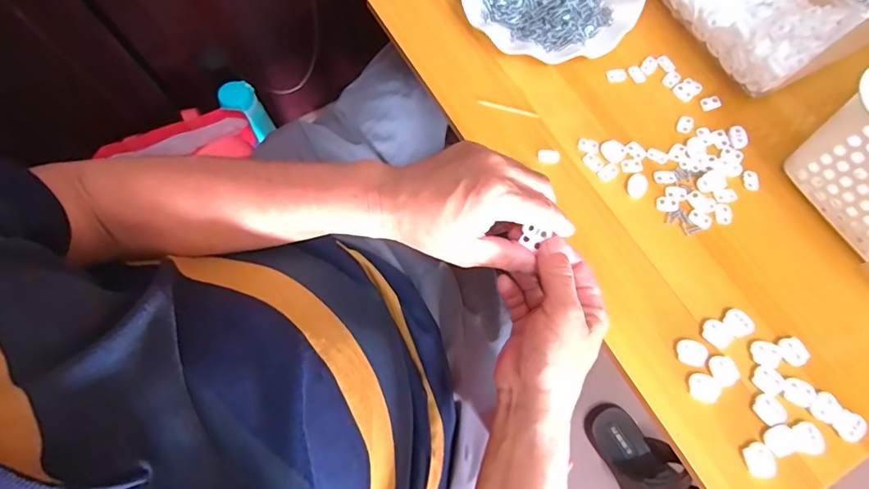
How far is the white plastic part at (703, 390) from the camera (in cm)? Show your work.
Edges: (688, 387), (722, 387)
True span ≈ 2.7 cm
Span in pixels = 722 − 688 = 34 px
Focal length ≈ 470 px
Distance from the camera = focal length × true span / span in pixels = 470 × 2.7 / 34 = 37.3 cm
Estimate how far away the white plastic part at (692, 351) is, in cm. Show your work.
Edges: (676, 353), (709, 353)
True span ≈ 2.7 cm
Span in pixels = 709 − 676 = 33 px
Distance from the camera = focal length × true span / span in pixels = 470 × 2.7 / 33 = 38.5 cm
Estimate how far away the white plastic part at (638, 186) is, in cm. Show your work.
Edges: (637, 173), (637, 199)
True span ≈ 2.4 cm
Span in pixels = 199 − 173 = 26 px
Distance from the camera = focal length × true span / span in pixels = 470 × 2.4 / 26 = 43.4 cm
